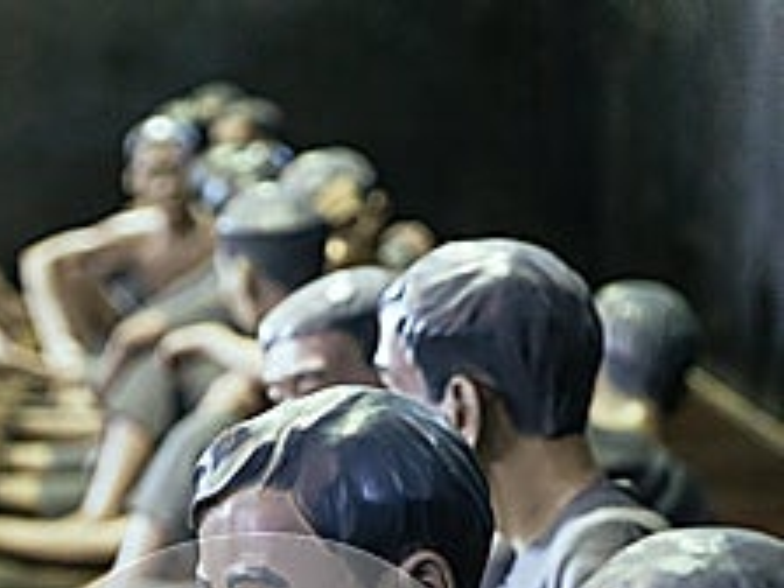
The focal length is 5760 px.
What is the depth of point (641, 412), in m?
8.888
